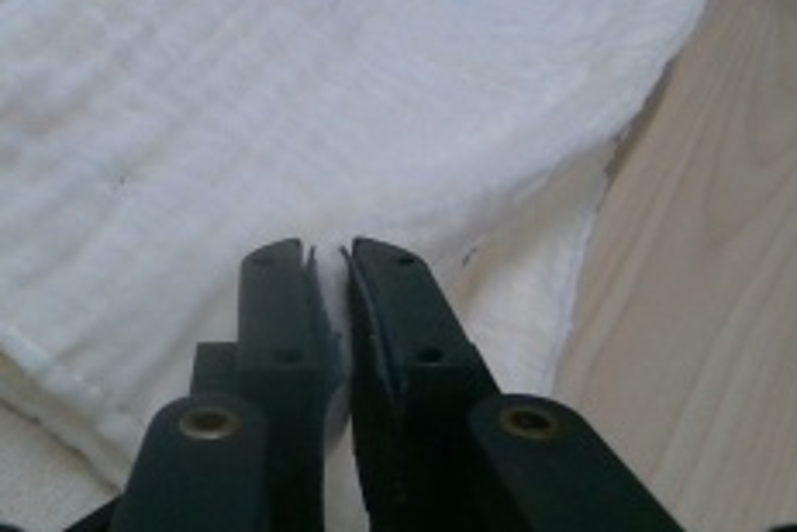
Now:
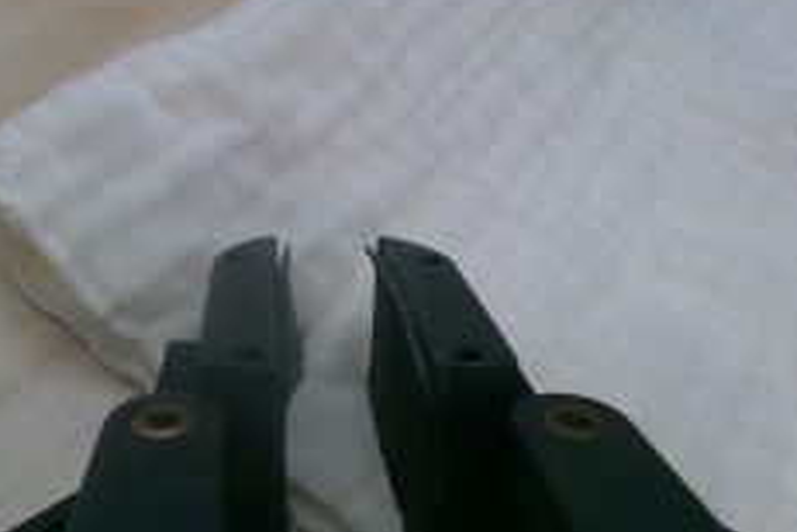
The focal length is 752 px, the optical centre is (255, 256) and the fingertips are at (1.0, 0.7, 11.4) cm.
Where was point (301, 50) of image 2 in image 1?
[53, 32]
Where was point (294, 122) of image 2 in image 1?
[48, 91]
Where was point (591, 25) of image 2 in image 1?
out of view
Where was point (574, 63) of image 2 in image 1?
[321, 30]
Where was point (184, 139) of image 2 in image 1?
out of view
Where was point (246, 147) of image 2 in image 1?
[1, 114]
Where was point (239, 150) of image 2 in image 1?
out of view
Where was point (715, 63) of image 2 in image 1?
[457, 22]
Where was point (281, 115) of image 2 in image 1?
[33, 86]
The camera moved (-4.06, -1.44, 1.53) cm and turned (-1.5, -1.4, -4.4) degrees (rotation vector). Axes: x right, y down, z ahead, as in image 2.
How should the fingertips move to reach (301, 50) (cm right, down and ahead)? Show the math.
Match in image 1: (53, 32)
Lens distortion: small
With the camera's turn undone = (53, 32) rotated by (1.5, 1.4, 4.4) degrees = (89, -2)
Shift in x = 89 - 301 = -212 px
Pixels from centre = 89 - 255 = -166 px
Depth = (focal length × move right - pixels from centre × move ahead) / shift = (752 × (-4.06) - (-166) × 1.53) / (-212) = (-3053.12 - (-253.98)) / (-212) = -2799.14 / (-212) = 13.2 cm
Right of the camera = (x - centre x) × depth / focal length = (301 - 255) × 13.2 / 752 = 0.8 cm
Down from the camera = (y - centre y) × depth / focal length = (50 - 256) × 13.2 / 752 = -3.6 cm
From the fingertips = (right, down, depth) - fingertips = (0.8, -3.6, 13.2) - (1.0, 0.7, 11.4) = (-0.2, -4.3, 1.8) cm
Would the fingertips close on that exact spot? no
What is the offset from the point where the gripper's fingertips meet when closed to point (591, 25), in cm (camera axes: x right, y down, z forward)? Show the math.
Match in image 1: out of view, so can't triangulate
Depth ≈ 16.9 cm
Right of the camera = (x - centre x) × depth / focal length = (591 - 255) × 16.9 / 752 = 7.6 cm
Down from the camera = (y - centre y) × depth / focal length = (25 - 256) × 16.9 / 752 = -5.2 cm
From the fingertips = (right, down, depth) - fingertips = (7.6, -5.2, 16.9) - (1.0, 0.7, 11.4) = (6.6, -5.9, 5.5) cm
Would the fingertips close on that exact spot? no
